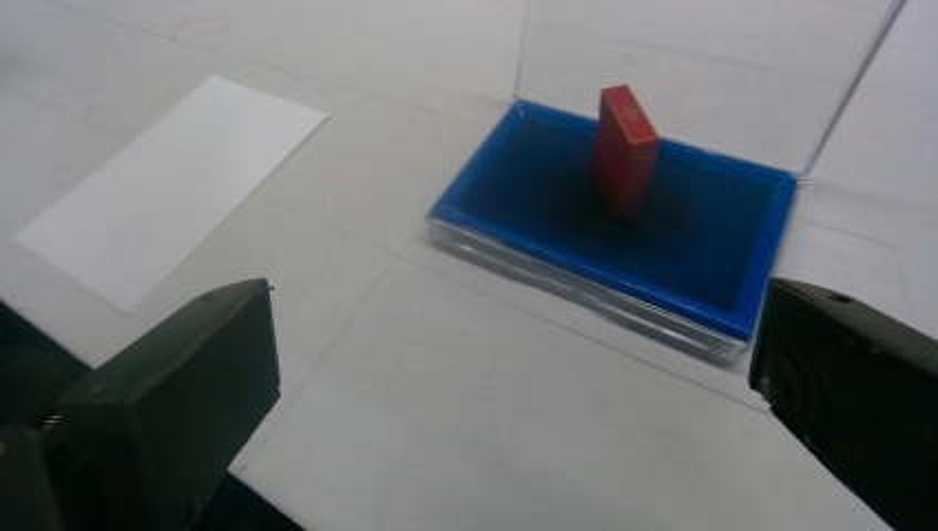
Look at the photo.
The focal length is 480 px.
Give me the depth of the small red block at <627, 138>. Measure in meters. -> 0.168
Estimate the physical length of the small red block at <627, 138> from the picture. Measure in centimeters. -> 4.7
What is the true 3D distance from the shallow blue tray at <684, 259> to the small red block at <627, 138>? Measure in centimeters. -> 5.4
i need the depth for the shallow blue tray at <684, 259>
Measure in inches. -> 7.3
